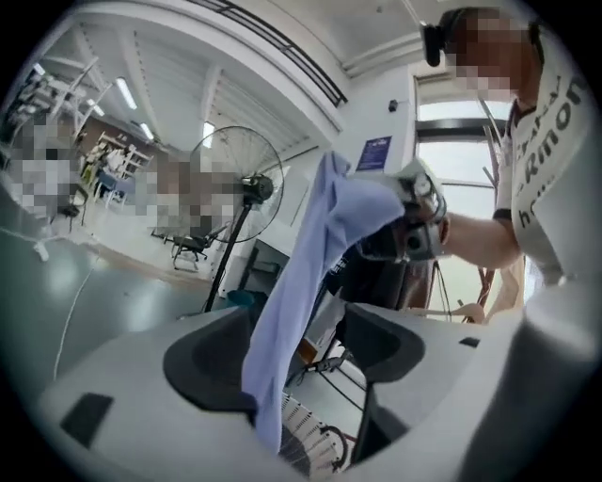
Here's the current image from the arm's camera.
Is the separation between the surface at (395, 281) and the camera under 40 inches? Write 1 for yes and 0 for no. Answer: 1
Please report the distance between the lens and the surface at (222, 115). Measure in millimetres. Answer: 2089
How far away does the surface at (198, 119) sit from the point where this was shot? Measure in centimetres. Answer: 208.3
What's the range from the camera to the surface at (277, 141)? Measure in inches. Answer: 100.8
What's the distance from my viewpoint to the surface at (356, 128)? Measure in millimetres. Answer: 1502
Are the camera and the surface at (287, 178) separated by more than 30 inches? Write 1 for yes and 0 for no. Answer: 1
